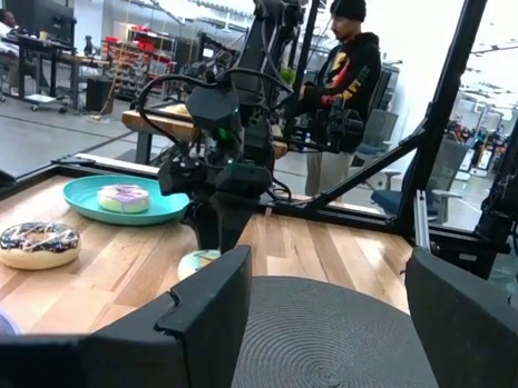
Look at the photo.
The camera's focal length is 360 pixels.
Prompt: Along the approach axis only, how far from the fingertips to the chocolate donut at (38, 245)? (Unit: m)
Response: 0.267 meters

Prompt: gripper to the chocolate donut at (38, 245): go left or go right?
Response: Left

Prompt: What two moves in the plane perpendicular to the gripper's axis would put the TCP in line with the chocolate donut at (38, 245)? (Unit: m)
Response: 0.310 meters left, 0.128 meters down

